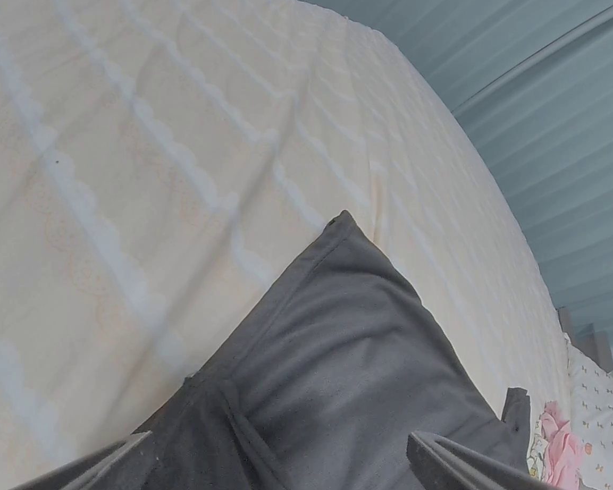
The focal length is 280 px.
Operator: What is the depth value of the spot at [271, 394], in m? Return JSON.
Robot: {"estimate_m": 0.139}
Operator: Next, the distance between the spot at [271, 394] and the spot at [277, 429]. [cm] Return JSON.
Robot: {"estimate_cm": 2.1}
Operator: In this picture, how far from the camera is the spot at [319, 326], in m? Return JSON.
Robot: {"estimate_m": 0.179}
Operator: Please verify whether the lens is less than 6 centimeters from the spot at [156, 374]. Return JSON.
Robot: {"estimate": false}
